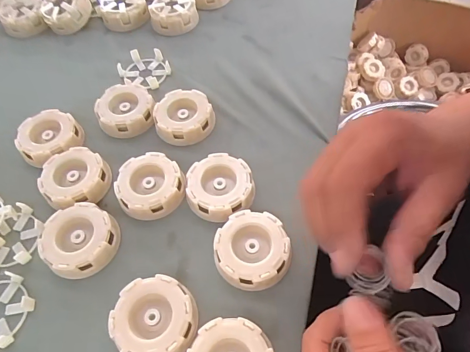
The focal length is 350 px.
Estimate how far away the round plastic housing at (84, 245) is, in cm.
29.8
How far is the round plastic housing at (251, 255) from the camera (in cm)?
28.9
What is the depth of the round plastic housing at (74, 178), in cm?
32.9
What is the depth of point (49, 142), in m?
0.351
